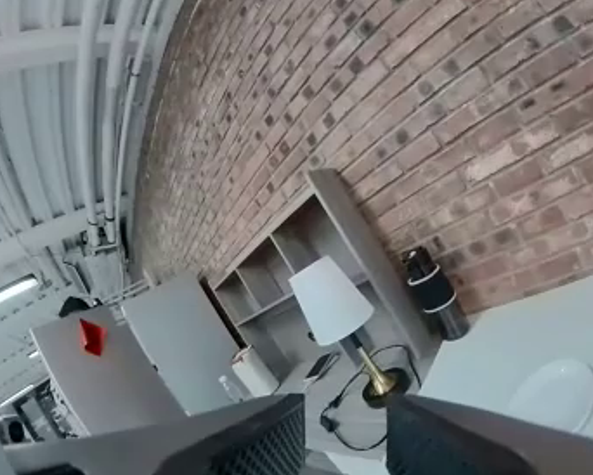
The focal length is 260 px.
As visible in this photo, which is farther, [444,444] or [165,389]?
[165,389]

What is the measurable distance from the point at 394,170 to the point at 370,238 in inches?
7.84

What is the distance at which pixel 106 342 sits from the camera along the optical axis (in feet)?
3.885

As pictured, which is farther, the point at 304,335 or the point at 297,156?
the point at 304,335

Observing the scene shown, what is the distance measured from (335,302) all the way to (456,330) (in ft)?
1.045

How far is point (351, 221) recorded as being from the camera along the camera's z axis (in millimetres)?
710

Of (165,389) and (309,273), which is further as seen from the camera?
(165,389)

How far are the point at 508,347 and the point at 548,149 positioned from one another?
429mm

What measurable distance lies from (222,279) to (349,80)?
94.7cm

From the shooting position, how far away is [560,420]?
0.606 ft

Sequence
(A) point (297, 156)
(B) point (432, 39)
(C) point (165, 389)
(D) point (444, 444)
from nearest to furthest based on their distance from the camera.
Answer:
(D) point (444, 444) < (B) point (432, 39) < (A) point (297, 156) < (C) point (165, 389)

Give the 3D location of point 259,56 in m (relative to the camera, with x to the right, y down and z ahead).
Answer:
(-0.148, -0.638, 0.858)

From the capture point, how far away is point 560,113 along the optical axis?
0.352 m

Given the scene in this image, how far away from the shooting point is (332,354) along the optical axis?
0.995 meters

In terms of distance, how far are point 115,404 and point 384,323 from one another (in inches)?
51.96

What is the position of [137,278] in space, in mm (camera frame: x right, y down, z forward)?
(-2185, 511, 3407)

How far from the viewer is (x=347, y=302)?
0.549 metres

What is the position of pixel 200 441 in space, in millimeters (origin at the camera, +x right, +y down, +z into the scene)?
(-30, 57, 63)

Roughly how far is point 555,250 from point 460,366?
352 mm

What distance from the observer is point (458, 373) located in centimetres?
43.0

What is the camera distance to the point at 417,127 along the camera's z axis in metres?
0.584

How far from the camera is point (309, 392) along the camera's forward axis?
822 mm

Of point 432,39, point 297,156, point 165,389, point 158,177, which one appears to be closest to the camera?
point 432,39
